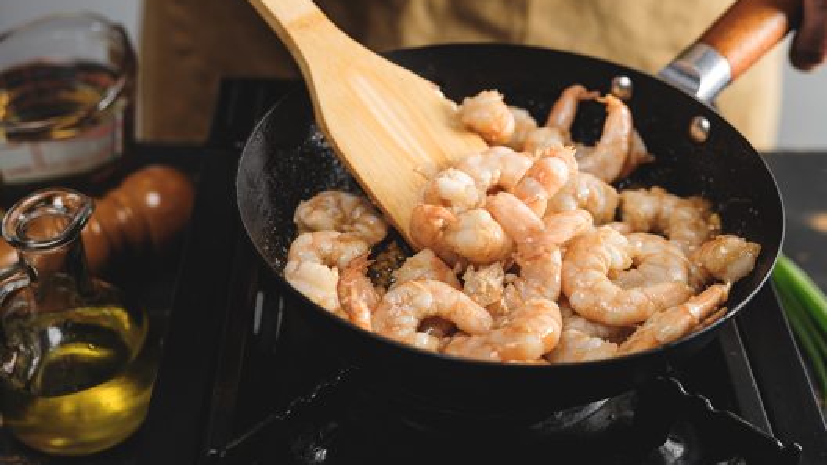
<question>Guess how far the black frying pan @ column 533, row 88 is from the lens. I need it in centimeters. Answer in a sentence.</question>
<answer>The black frying pan @ column 533, row 88 is at a depth of 82cm.</answer>
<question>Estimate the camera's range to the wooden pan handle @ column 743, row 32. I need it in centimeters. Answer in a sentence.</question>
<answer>The range from the camera to the wooden pan handle @ column 743, row 32 is 79cm.</answer>
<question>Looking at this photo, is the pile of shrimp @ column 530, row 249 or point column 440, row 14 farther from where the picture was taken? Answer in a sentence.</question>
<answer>For the pile of shrimp @ column 530, row 249 versus point column 440, row 14, the deeper object is point column 440, row 14.</answer>
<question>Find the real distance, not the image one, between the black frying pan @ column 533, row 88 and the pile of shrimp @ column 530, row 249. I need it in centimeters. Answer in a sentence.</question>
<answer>Between the black frying pan @ column 533, row 88 and the pile of shrimp @ column 530, row 249, the distance is 14cm.</answer>
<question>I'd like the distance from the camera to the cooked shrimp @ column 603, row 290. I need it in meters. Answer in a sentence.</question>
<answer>The camera is separated from the cooked shrimp @ column 603, row 290 by 0.70m.</answer>
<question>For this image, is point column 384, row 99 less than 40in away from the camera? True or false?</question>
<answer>True</answer>
